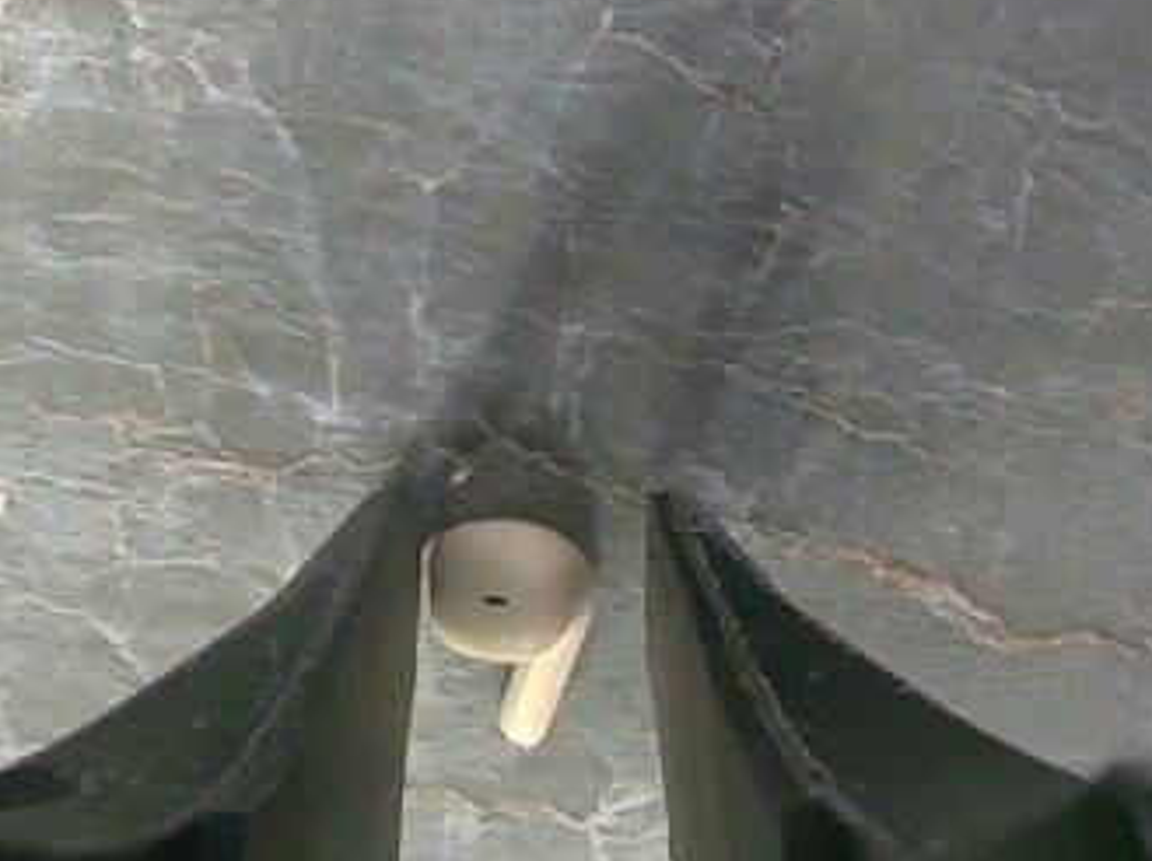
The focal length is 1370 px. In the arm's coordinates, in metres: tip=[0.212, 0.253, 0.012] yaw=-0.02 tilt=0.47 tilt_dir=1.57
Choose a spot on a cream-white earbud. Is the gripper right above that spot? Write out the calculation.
Cream-white earbud: at (505, 593)
Going straight down, the gripper lands at: (532, 529)
Error right in the picture ≈ -0.003 m
Error up in the picture ≈ -0.005 m
Picture right, in the arm's axes = (cos(yaw), sin(yaw)) = (cos(-0.02), sin(-0.02)) = (1.000, -0.020)
Picture up, in the arm's axes = (-sin(yaw), cos(yaw)) = (0.020, 1.000)
Move = error right * picture right + error up * picture up = -0.003 * (1.000, -0.020) + (-0.005) * (0.020, 1.000) = (-0.003, -0.005) m
New position = tip + move = (0.212, 0.253) + (-0.003, -0.005) = (0.209, 0.248) m
Distance to move = sqrt((-0.003)^2 + (-0.005)^2) = 0.006 m
Lined up (within 0.02 m)? 0.006 < 0.02, so yes
